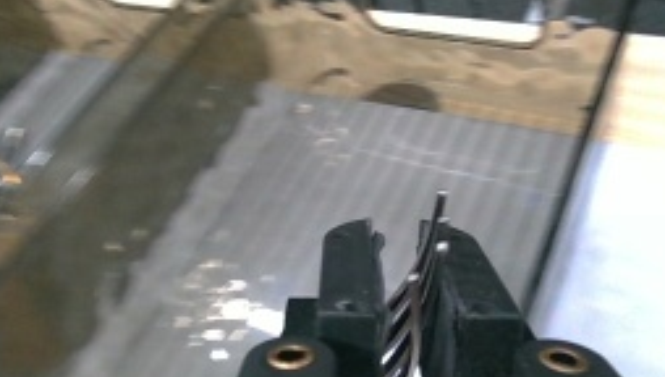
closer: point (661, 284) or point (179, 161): point (661, 284)
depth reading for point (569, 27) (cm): 23.2
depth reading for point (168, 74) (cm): 22.4
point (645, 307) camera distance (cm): 19.7
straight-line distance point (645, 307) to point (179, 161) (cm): 18.7
